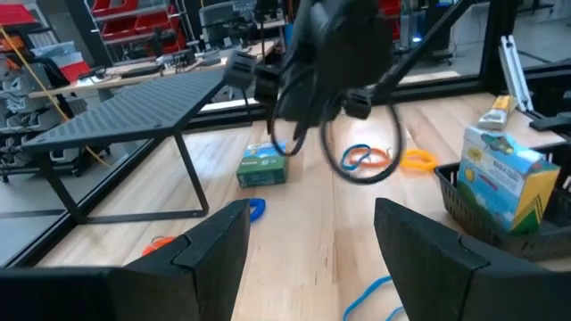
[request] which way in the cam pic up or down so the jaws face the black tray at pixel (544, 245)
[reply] Down.
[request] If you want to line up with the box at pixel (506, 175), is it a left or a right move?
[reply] Right.
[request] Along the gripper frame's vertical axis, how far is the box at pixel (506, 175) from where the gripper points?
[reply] 3.2 centimeters down.
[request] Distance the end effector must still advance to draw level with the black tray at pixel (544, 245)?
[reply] About 10.9 centimeters.
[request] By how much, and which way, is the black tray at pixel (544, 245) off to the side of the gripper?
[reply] 20.7 centimeters to the right.
